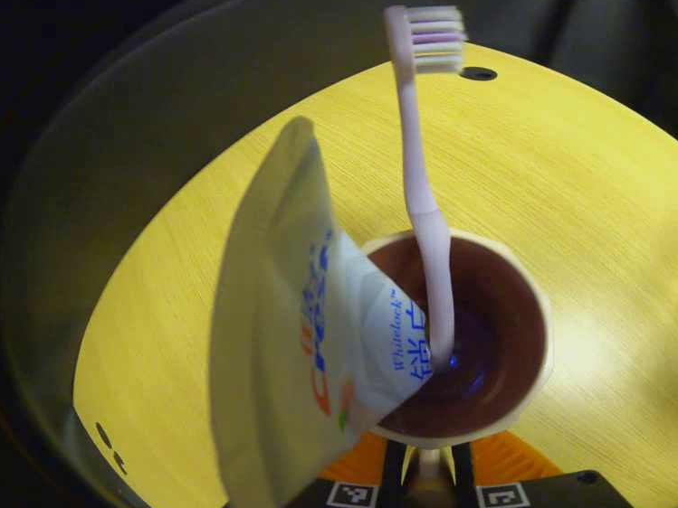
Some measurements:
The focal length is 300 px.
Input: distance from camera to the desk located at (622, 222)?
Output: 16.2 centimetres
Input: Straight-line distance, the desk located at (622, 222) to the point at (386, 492)?
Output: 28.4 centimetres
Input: If I'm looking through this camera, how far away is the point at (560, 249)?
Output: 17.4 centimetres
Input: The point at (444, 90) is how far from the camera?
Output: 29.4 centimetres
Input: Estimate the distance between the camera and the point at (293, 104).
Output: 33.0 centimetres
Input: Distance of the point at (494, 201) from camera < 51 centimetres? (Y/N)
Output: Y
Input: What's the camera depth reading for the point at (386, 492)?
Output: 5.7 centimetres
Input: Find the depth of the point at (577, 104).
Output: 23.9 centimetres
